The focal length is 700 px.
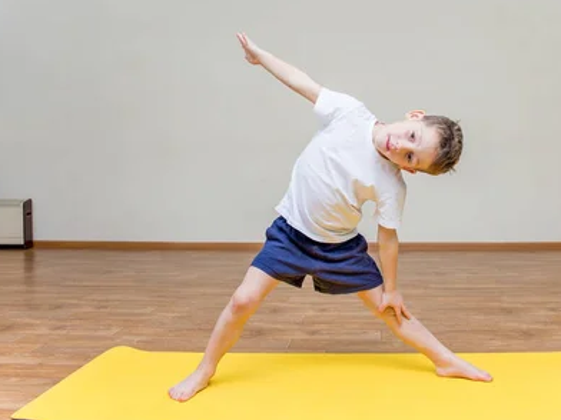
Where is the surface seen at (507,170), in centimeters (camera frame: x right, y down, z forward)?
(169, -29, 513)

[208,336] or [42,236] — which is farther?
[42,236]

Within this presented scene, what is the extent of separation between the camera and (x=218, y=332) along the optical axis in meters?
2.08

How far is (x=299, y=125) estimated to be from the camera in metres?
5.31

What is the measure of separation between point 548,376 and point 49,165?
14.7 ft

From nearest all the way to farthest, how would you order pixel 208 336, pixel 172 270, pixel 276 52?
pixel 208 336 → pixel 172 270 → pixel 276 52

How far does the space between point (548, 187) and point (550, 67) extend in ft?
2.94

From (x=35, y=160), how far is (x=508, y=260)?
3663 millimetres

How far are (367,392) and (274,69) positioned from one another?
0.98 meters

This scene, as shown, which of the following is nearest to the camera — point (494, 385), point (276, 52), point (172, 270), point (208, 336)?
point (494, 385)

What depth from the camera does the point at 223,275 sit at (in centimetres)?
424

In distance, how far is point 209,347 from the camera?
6.89ft

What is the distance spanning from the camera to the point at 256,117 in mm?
5351

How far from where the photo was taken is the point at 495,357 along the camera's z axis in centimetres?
232

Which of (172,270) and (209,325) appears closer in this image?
(209,325)

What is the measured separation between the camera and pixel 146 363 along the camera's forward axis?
236cm

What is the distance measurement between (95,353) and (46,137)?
3460 millimetres

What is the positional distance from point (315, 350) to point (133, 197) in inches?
130

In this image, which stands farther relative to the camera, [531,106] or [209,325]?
[531,106]

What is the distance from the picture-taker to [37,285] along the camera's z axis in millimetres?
3964

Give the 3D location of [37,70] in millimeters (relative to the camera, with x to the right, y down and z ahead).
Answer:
(-1876, -1087, 5618)

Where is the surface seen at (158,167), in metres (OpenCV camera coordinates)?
(-0.93, -0.33, 5.49)

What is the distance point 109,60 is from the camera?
5.51 m
